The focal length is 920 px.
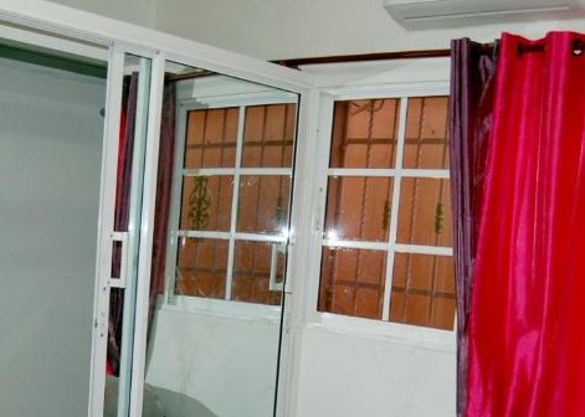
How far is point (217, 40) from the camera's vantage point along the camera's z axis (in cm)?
442

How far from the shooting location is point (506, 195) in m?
3.21

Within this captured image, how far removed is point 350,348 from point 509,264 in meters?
0.92

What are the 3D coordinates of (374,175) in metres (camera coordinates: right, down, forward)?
(0.34, -0.13, 3.81)

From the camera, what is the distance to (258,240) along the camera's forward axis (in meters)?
3.83

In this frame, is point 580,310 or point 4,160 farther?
point 4,160

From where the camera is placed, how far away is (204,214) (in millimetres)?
3660

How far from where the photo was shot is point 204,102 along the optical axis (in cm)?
359

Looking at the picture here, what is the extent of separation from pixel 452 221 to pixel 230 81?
1037mm

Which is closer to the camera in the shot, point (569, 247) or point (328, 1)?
point (569, 247)

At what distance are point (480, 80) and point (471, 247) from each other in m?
0.61

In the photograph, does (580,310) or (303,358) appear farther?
(303,358)

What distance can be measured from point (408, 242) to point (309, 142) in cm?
63

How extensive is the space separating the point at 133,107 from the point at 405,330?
4.53ft

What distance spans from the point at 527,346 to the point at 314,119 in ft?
4.62

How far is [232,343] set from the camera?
3.79m

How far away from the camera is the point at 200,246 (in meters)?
3.66

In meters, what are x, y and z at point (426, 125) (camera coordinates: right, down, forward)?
(0.53, -0.32, 3.69)

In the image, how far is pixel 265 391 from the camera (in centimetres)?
389

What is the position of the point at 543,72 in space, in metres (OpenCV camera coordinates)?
(0.85, -0.46, 3.18)

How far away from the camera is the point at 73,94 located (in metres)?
3.85
